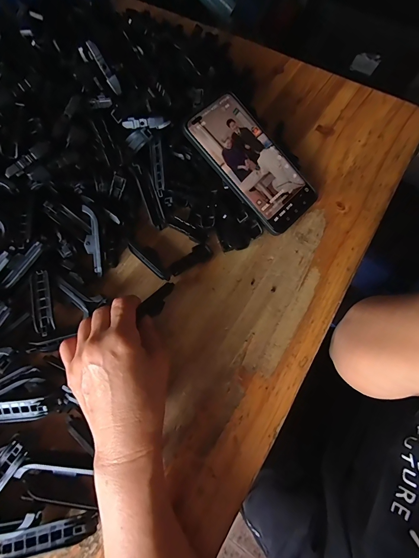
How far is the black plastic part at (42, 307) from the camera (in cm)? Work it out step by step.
Opposite edges: (37, 270), (45, 337)
Actual size parallel to the image plane ~ 6.6 cm
Apparent size = sqrt((45 - 37)**2 + (337 - 270)**2) = 67 px
Focal length ~ 290 px
Distance = focal length * actual size / apparent size = 290 * 6.6 / 67 = 28.6 cm
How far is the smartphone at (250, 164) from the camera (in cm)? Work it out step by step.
Opposite edges: (202, 109), (298, 219)
Actual size parallel to the image plane ~ 16.7 cm
Apparent size = sqrt((298 - 202)**2 + (219 - 109)**2) = 146 px
Distance = focal length * actual size / apparent size = 290 * 16.7 / 146 = 33.2 cm
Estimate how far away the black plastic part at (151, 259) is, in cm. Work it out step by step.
Opposite edges: (128, 242), (169, 280)
Actual size parallel to the image plane ~ 6.1 cm
Apparent size = sqrt((169 - 128)**2 + (280 - 242)**2) = 56 px
Distance = focal length * actual size / apparent size = 290 * 6.1 / 56 = 31.6 cm
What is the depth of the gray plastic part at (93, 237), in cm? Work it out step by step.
Opposite edges: (89, 207), (94, 272)
Actual size parallel to the image plane ~ 6.8 cm
Apparent size = sqrt((94 - 89)**2 + (272 - 207)**2) = 65 px
Distance = focal length * actual size / apparent size = 290 * 6.8 / 65 = 30.3 cm
